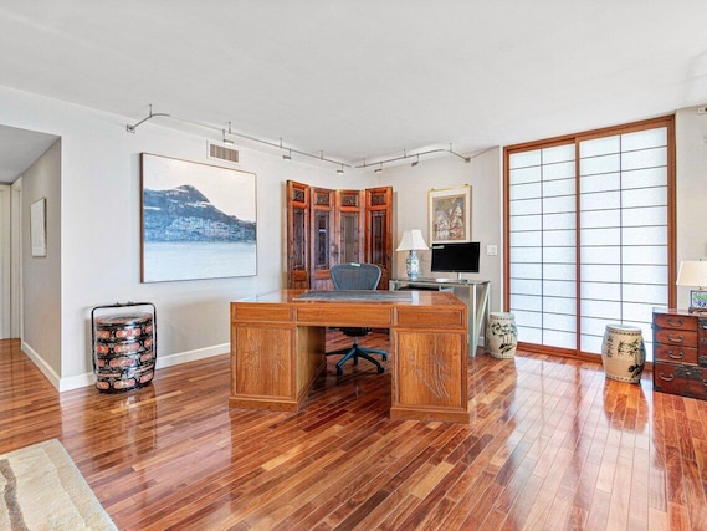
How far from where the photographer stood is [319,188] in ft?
16.9

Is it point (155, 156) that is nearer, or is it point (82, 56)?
point (82, 56)

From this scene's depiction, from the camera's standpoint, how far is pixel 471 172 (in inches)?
187

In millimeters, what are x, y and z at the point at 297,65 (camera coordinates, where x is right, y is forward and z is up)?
(-392, 2550, 1412)

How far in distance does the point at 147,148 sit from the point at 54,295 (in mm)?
1630

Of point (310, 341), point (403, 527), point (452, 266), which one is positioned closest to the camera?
point (403, 527)

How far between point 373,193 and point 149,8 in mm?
3707

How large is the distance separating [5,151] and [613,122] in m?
6.09

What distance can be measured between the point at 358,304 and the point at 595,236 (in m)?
3.07

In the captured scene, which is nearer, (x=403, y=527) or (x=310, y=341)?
(x=403, y=527)

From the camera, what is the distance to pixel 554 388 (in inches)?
123

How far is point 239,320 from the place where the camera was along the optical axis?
108 inches

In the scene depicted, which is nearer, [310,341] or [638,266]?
[310,341]

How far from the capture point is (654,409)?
8.81 feet

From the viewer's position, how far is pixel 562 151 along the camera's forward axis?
4195 mm

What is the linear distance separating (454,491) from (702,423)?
203 cm

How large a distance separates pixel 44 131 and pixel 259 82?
189 centimetres

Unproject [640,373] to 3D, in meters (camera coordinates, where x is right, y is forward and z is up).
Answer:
(2.60, 3.24, -0.98)

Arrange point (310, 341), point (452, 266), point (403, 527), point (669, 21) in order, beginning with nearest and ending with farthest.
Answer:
point (403, 527) → point (669, 21) → point (310, 341) → point (452, 266)

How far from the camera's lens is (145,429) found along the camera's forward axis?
244 cm

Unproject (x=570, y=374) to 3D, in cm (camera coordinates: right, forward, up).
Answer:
(212, 348, -106)

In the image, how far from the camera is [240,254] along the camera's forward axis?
4.35 m

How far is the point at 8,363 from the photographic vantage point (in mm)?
3993
